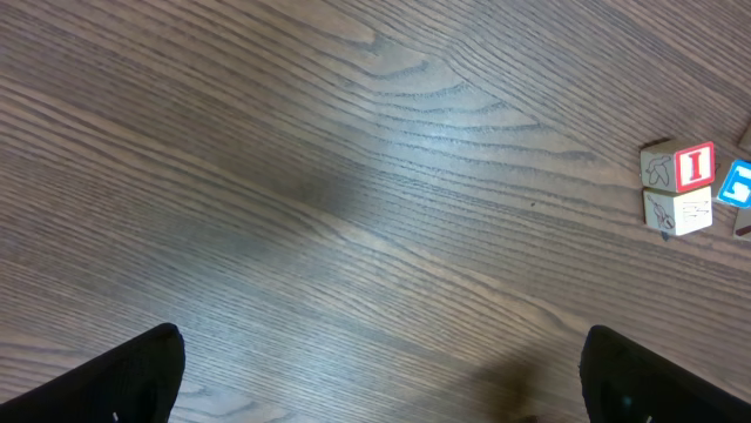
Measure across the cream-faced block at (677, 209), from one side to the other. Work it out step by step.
Physical size ≈ 3.1 cm
Opposite edges: (677, 194), (678, 236)
Size in pixels = √((678 − 677)² + (236 − 194)²) = 42 px
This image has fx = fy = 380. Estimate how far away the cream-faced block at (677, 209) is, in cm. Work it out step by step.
Distance = focal length × physical size / size in pixels = 380 × 3.1 / 42 = 28.0 cm
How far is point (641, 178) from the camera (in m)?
0.30
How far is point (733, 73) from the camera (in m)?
0.29
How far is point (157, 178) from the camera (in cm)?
24.8
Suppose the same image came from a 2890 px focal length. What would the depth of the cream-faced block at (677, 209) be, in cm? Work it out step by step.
Distance = focal length × physical size / size in pixels = 2890 × 3.1 / 42 = 213.3 cm
